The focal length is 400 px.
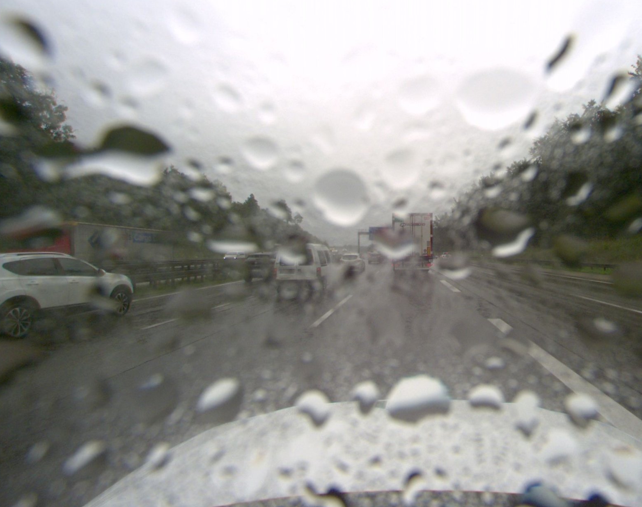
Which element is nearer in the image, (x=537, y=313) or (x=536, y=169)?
(x=537, y=313)

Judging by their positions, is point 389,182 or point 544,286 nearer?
point 544,286

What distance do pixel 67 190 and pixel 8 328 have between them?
243 ft

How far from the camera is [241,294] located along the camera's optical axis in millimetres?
21905

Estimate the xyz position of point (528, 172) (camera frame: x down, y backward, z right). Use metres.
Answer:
(-12.63, -57.45, 32.90)

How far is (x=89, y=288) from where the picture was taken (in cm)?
1026

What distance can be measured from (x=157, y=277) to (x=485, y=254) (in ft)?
215

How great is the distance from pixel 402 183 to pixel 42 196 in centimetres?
5238

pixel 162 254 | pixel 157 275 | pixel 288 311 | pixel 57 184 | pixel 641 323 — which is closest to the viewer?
pixel 641 323

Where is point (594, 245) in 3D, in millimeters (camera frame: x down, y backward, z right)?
(-736, -32209, 25094)

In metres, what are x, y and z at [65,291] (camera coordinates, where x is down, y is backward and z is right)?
(0.78, -9.63, -5.14)

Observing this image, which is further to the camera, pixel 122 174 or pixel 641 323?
pixel 122 174

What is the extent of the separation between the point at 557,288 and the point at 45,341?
49.7 ft

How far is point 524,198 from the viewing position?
63.9 metres

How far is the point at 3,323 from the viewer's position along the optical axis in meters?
8.30

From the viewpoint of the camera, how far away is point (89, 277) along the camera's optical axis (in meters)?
10.2

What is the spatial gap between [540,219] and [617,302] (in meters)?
58.1

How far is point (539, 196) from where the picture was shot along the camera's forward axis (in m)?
58.3

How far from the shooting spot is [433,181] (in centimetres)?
2408

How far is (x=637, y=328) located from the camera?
6.60 metres

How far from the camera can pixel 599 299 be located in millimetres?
10791

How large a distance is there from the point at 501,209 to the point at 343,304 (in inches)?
2621

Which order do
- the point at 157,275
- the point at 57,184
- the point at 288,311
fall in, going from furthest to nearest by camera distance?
the point at 57,184 → the point at 157,275 → the point at 288,311
